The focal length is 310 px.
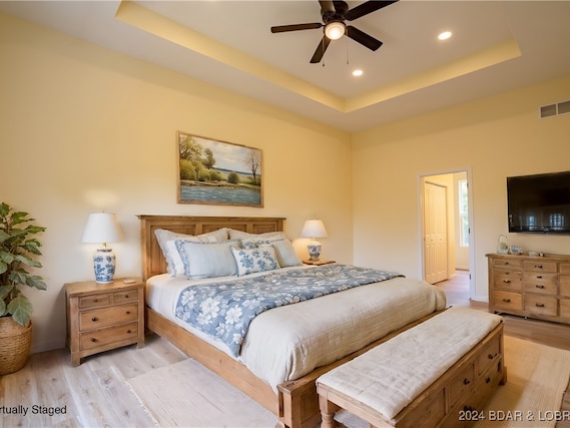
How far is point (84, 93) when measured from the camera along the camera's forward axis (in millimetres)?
3126

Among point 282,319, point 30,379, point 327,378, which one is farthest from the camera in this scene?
point 30,379

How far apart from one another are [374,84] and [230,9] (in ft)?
8.15

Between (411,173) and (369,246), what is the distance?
5.14 feet

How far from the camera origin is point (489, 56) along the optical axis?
3.70m

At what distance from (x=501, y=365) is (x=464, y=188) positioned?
649 centimetres

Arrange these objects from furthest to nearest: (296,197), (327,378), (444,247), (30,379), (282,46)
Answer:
(444,247)
(296,197)
(282,46)
(30,379)
(327,378)

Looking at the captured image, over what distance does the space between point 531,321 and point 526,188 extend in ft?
5.64

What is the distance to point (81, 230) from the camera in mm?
3063

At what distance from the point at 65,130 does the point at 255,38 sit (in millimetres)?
2230

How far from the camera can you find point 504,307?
4.03m

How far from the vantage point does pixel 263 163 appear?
4.72 metres

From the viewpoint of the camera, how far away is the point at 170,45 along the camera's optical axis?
3.22 metres

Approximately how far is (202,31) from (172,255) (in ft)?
8.08

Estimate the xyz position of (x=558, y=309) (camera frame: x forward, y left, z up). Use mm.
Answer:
(3637, -3215, -1120)

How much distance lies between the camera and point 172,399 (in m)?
2.14

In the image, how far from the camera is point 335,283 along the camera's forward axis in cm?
276

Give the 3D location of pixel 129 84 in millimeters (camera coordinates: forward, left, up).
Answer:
(3424, 1752, 1456)

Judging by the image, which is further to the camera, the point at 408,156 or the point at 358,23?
the point at 408,156

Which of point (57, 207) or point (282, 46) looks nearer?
point (57, 207)

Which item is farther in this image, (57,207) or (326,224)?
(326,224)

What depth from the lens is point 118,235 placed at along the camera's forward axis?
117 inches

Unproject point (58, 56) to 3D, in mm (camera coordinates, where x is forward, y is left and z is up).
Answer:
(2995, 2239, 1554)
